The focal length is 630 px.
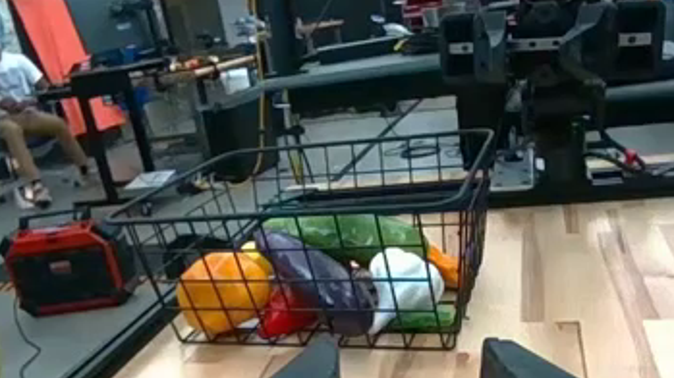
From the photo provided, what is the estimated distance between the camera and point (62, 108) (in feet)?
14.906

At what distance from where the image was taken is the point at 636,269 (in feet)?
1.724

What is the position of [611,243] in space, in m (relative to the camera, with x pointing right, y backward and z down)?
(0.261, -0.583, 0.052)

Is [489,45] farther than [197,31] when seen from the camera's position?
No

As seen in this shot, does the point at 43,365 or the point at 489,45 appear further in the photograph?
the point at 43,365

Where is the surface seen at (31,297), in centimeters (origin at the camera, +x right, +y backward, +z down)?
(-141.5, -289.5, 50.9)

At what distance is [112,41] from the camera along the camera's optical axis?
4201 mm

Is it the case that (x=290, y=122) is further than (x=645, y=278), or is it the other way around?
(x=290, y=122)

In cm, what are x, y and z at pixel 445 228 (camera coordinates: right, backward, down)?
(11.7, -67.4, 4.4)

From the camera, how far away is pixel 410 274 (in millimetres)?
491

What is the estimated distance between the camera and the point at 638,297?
1.564ft

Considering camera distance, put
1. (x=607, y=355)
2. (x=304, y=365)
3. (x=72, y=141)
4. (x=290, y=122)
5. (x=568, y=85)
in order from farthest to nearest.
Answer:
(x=72, y=141), (x=290, y=122), (x=568, y=85), (x=607, y=355), (x=304, y=365)

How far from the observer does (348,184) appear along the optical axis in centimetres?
92.2

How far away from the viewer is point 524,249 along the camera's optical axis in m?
0.606

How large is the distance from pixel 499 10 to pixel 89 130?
163.12 inches

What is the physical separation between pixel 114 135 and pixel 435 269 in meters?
4.442

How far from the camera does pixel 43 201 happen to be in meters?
4.386

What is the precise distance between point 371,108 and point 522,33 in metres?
0.612

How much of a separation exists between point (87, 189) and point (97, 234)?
1.766 meters

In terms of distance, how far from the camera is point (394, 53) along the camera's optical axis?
4.112 feet

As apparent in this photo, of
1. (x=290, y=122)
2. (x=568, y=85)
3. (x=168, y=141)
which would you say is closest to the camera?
(x=568, y=85)

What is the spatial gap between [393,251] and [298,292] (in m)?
0.084

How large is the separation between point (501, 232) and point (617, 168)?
18.7 centimetres
